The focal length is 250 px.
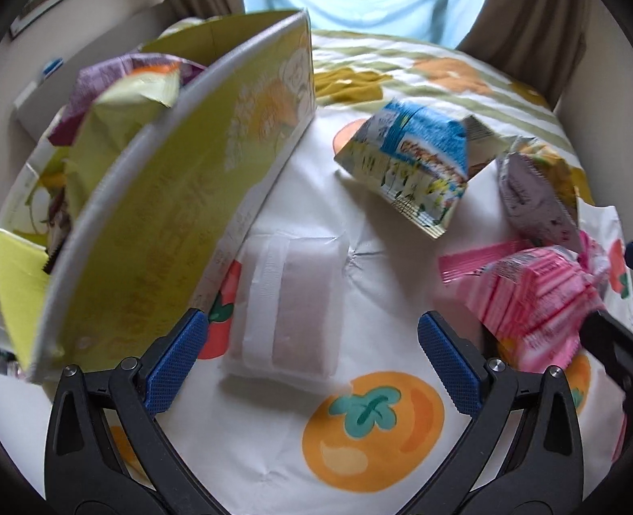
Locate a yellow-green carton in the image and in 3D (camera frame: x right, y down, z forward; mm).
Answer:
[185,188], at (-72, -37, 118)

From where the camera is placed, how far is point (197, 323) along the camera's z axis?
0.320ft

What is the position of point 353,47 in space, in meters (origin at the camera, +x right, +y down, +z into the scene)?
(0.173, -0.947, 0.820)

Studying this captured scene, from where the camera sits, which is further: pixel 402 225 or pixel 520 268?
pixel 402 225

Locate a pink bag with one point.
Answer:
(536, 301)

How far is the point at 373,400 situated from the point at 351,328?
63 mm

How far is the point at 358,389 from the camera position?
17.3 centimetres

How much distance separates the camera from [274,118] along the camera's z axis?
187 mm

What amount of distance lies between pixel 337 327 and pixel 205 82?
0.595ft

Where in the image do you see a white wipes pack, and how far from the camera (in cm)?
(290, 305), 16.9 cm

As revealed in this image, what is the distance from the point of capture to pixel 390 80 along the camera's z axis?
27.24 inches

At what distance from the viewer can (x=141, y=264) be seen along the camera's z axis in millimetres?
103

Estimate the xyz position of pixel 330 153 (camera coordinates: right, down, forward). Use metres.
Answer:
(0.016, -0.121, 0.270)

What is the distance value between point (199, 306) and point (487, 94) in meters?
1.145

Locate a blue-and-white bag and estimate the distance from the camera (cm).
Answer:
(411, 163), 17.4 cm

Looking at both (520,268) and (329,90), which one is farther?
(329,90)

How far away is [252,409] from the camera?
0.558ft

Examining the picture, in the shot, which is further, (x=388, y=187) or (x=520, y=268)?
(x=388, y=187)

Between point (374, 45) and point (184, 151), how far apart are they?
1.210 m

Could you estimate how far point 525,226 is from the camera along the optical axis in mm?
183

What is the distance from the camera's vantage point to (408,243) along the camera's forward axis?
0.218m
